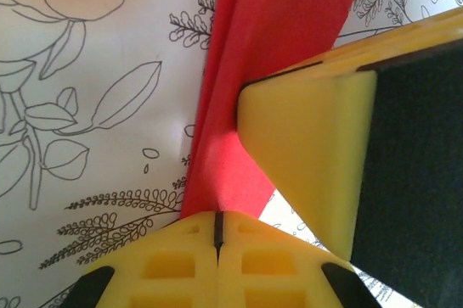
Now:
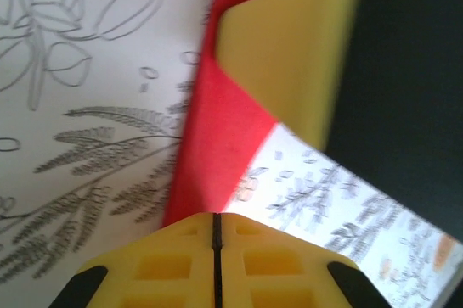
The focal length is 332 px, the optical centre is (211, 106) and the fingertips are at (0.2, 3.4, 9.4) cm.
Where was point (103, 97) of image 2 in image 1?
[104, 185]
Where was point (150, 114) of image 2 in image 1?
[154, 192]
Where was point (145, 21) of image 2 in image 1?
[142, 104]
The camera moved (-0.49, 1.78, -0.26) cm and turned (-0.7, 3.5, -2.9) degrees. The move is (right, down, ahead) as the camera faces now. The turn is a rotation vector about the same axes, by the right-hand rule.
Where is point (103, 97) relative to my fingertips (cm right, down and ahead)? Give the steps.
Match in image 1: (104, 185)
Lens distortion: small
With the camera's turn undone = (104, 185) rotated by (0.7, -3.5, 2.9) degrees = (78, 176)
Shift in y = 176 − 97 = 79 px
Pixels from centre = 176 − 106 = 70 px
Depth = (focal length × move down − pixels from centre × move ahead) ÷ shift = (332 × 1.78 − 70 × (-0.26)) ÷ 79 = (590.96 − (-18.2)) ÷ 79 = 609.16 ÷ 79 = 7.7 cm
Right of the camera = (x − centre x) × depth ÷ focal length = (103 − 211) × 7.7 ÷ 332 = -2.5 cm
Down from the camera = (y − centre y) × depth ÷ focal length = (97 − 106) × 7.7 ÷ 332 = -0.2 cm
Offset = (right, down, depth) − fingertips = (-2.5, -0.2, 7.7) − (0.2, 3.4, 9.4) = (-2.7, -3.6, -1.7) cm
If I closed now, would that point be between the fingertips? no
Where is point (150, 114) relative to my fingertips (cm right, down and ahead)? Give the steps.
Match in image 1: (154, 192)
Lens distortion: small
With the camera's turn undone = (154, 192) rotated by (0.7, -3.5, 2.9) degrees = (129, 185)
Shift in y = 185 − 114 = 71 px
Pixels from centre = 185 − 106 = 79 px
Depth = (focal length × move down − pixels from centre × move ahead) ÷ shift = (332 × 1.78 − 79 × (-0.26)) ÷ 71 = (590.96 − (-20.54)) ÷ 71 = 611.5 ÷ 71 = 8.6 cm
Right of the camera = (x − centre x) × depth ÷ focal length = (150 − 211) × 8.6 ÷ 332 = -1.6 cm
Down from the camera = (y − centre y) × depth ÷ focal length = (114 − 106) × 8.6 ÷ 332 = 0.2 cm
Offset = (right, down, depth) − fingertips = (-1.6, 0.2, 8.6) − (0.2, 3.4, 9.4) = (-1.8, -3.2, -0.8) cm
If I closed now, would that point be between the fingertips? no
